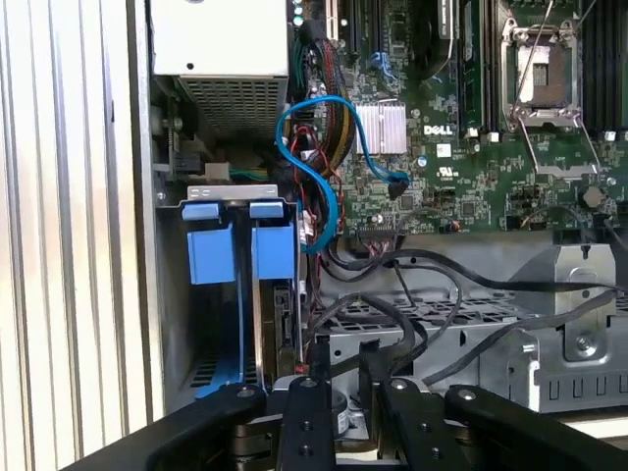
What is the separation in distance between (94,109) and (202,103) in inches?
6.55

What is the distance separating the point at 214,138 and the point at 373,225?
0.150 metres

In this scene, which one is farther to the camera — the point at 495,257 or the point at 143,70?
the point at 495,257

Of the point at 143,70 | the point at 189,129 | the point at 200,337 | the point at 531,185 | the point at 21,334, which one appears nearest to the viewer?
the point at 143,70

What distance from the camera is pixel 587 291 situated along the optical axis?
0.274 meters

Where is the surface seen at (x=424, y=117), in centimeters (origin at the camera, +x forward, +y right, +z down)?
(34.4, 9.8, -11.0)

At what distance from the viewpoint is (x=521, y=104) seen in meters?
0.353

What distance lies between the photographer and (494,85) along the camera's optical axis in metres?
0.342

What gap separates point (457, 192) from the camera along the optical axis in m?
0.352

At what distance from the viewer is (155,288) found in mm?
179

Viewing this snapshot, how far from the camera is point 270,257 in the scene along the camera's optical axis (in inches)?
7.67

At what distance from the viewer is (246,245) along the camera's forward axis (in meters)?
0.209

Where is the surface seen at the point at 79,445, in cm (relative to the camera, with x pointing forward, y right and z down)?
(32.9, -20.0, 17.6)

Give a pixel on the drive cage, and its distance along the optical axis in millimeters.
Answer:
[549,343], 280 millimeters

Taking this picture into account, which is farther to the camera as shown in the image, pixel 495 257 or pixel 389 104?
pixel 495 257

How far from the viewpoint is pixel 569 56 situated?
1.178 ft

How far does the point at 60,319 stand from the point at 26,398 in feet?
0.235

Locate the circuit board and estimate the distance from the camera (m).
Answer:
(471,167), 0.352 m

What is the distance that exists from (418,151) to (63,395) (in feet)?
1.216
